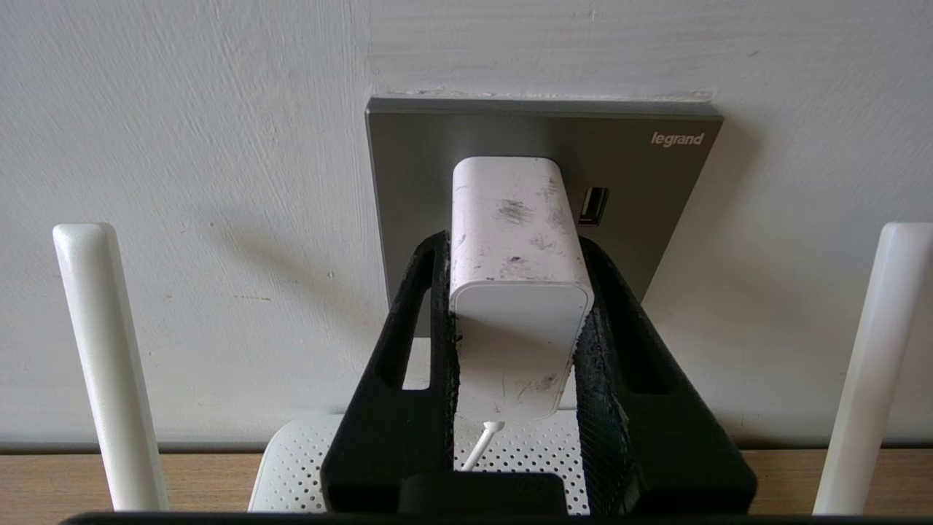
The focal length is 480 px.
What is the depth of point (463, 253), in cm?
10.1
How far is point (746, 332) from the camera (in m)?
0.19
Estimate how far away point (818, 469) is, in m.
0.26
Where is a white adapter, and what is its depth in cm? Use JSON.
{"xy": [514, 233], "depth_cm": 10.3}
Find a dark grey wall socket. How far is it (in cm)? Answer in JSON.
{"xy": [655, 189], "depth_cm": 13.0}
